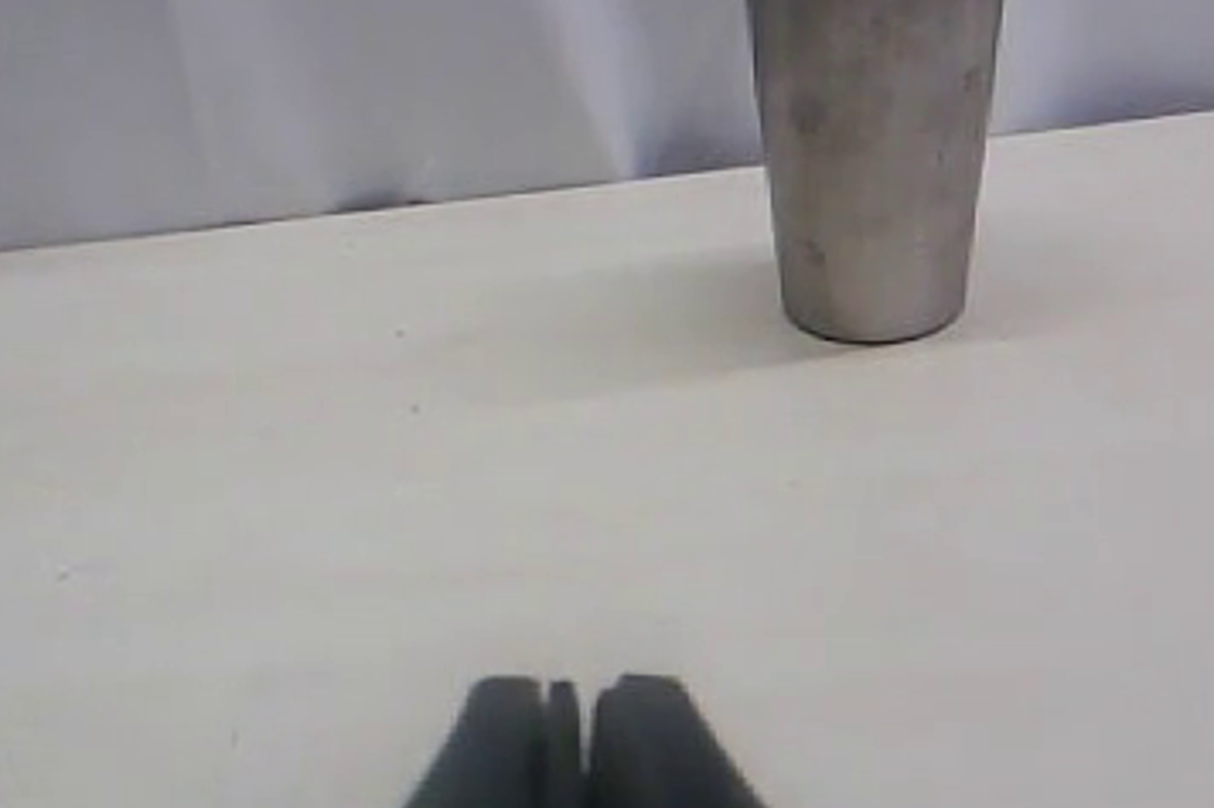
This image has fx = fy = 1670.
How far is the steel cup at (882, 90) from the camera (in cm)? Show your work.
Actual size ≈ 7.2 cm
Edge pixels: (755, 90), (994, 90)
Size in the image = 994 - 755 = 239 px
Distance = focal length × actual size / size in the image = 1670 × 7.2 / 239 = 50.3 cm
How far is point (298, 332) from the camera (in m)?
0.602
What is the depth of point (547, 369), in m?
0.558
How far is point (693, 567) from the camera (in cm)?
45.6
